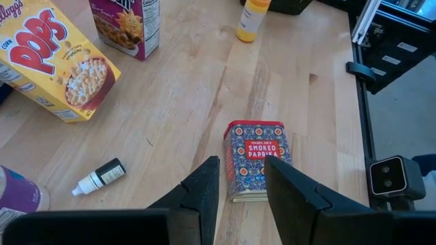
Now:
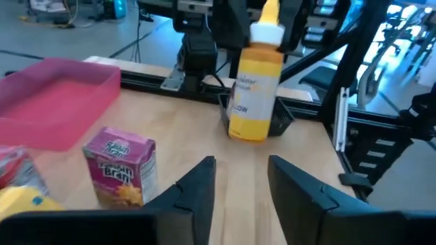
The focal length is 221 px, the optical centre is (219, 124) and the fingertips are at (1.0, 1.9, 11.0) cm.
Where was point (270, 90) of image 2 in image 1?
out of view
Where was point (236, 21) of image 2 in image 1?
out of view
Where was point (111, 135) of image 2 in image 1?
out of view
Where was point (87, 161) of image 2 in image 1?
out of view
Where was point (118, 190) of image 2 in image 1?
[119, 18]
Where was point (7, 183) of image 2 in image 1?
out of view
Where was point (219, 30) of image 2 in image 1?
out of view
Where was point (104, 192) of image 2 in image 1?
[104, 21]
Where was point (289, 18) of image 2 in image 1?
out of view
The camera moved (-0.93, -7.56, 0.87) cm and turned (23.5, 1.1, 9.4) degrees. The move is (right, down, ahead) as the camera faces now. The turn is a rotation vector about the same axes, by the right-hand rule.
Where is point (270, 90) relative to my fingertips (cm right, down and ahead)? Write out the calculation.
Match in image 1: out of view, so can't triangulate
Estimated depth ≈ 18.1 cm
Right of the camera = (x − centre x) × depth ÷ focal length = (270 − 219) × 18.1 ÷ 221 = 4.2 cm
Down from the camera = (y − centre y) × depth ÷ focal length = (90 − 124) × 18.1 ÷ 221 = -2.8 cm
Offset = (right, down, depth) − fingertips = (4.2, -2.8, 18.1) − (1.0, 1.9, 11.0) = (3.2, -4.7, 7.1) cm
Would closing now pinch that exact spot? no
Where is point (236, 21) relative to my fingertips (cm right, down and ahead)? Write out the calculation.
Match in image 1: out of view, so can't triangulate
Estimated depth ≈ 19.1 cm
Right of the camera = (x − centre x) × depth ÷ focal length = (236 − 219) × 19.1 ÷ 221 = 1.5 cm
Down from the camera = (y − centre y) × depth ÷ focal length = (21 − 124) × 19.1 ÷ 221 = -8.9 cm
Offset = (right, down, depth) − fingertips = (1.5, -8.9, 19.1) − (1.0, 1.9, 11.0) = (0.5, -10.8, 8.1) cm
Would closing now pinch that exact spot? no
